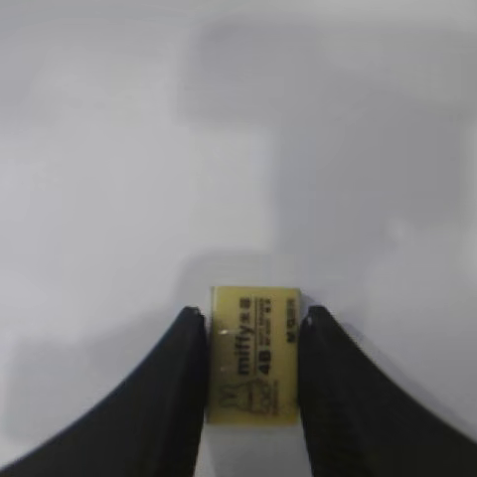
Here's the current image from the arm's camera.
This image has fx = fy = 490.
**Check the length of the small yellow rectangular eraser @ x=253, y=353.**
about 30 mm

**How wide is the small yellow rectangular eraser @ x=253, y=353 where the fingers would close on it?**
about 19 mm

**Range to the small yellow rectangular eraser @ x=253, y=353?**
about 108 mm

